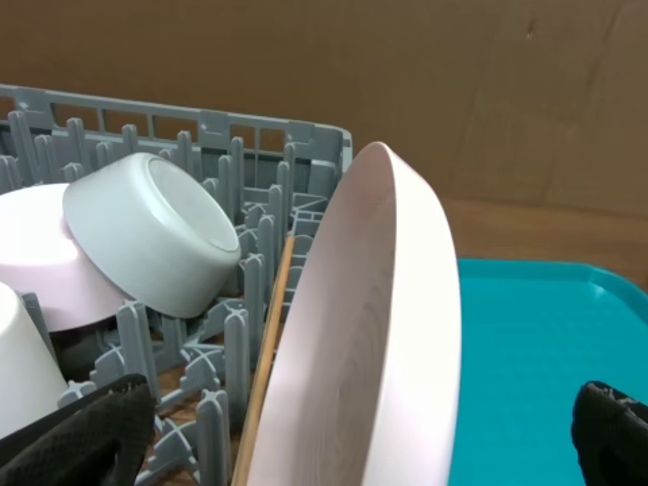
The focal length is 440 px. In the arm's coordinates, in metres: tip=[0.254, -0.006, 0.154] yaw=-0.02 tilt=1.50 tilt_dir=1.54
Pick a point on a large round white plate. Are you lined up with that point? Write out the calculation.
Large round white plate: at (374, 440)
Spot straight below the gripper: (361, 399)
Gap right in the picture ~ 0.000 m
Gap up in the picture ~ -0.019 m
Picture right, in the arm's axes = (cos(yaw), sin(yaw)) = (cos(-0.02), sin(-0.02)) = (1.000, -0.020)
Picture up, in the arm's axes = (-sin(yaw), cos(yaw)) = (0.020, 1.000)
Move = gap right * picture right + gap up * picture up = 0.000 * (1.000, -0.020) + (-0.019) * (0.020, 1.000) = (0.000, -0.019) m
Goal = tip + move = (0.254, -0.006) + (0.000, -0.019) = (0.254, -0.025) m
Length of the move = sqrt(0.000**2 + (-0.019)**2) = 0.019 m
Lined up (within 0.02 m)? 0.019 < 0.02, so yes
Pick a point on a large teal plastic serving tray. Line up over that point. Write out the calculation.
Large teal plastic serving tray: at (567, 328)
Spot straight below the gripper: (361, 399)
Gap right in the picture ~ 0.210 m
Gap up in the picture ~ 0.242 m
Picture right, in the arm's axes = (cos(yaw), sin(yaw)) = (cos(-0.02), sin(-0.02)) = (1.000, -0.020)
Picture up, in the arm's axes = (-sin(yaw), cos(yaw)) = (0.020, 1.000)
Move = gap right * picture right + gap up * picture up = 0.210 * (1.000, -0.020) + 0.242 * (0.020, 1.000) = (0.215, 0.238) m
Goal = tip + move = (0.254, -0.006) + (0.215, 0.238) = (0.469, 0.232) m
Length of the move = sqrt(0.215**2 + 0.238**2) = 0.321 m
Lined up before moving (within 0.02 m)? 0.321 >= 0.02, so no
